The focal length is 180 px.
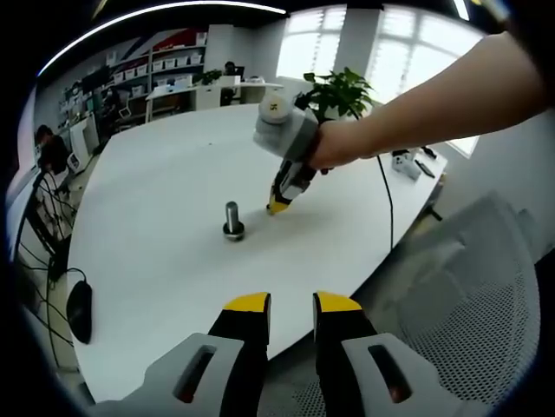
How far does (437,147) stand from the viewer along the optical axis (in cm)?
168.4

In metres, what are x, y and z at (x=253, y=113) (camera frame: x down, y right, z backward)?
(-0.554, -0.198, -0.912)

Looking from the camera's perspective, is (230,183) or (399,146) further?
(230,183)

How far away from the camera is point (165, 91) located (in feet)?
6.44

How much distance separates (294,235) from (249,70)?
18.092ft

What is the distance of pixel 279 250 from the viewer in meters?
0.30

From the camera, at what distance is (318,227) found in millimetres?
350

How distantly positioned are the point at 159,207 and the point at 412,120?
17.82 inches

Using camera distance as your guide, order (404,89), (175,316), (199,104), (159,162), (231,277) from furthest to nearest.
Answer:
(199,104) > (404,89) > (159,162) > (231,277) > (175,316)

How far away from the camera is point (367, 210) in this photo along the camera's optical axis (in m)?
0.41

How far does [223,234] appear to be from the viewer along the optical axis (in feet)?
0.99

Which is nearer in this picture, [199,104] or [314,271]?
[314,271]

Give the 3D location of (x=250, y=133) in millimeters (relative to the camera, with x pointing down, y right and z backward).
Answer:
(-308, -151, -660)

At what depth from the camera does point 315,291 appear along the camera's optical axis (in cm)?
25.2

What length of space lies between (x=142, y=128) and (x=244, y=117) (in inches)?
22.94

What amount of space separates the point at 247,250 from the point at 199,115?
91.5 centimetres

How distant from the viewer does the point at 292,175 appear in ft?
0.85

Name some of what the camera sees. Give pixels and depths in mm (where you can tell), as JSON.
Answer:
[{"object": "potted plant", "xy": [343, 91], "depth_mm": 762}, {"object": "black mouse", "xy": [79, 310]}, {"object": "mesh chair", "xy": [486, 287]}, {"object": "bigger upright bolt", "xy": [230, 219], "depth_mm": 270}, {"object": "white table", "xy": [165, 175], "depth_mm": 400}]
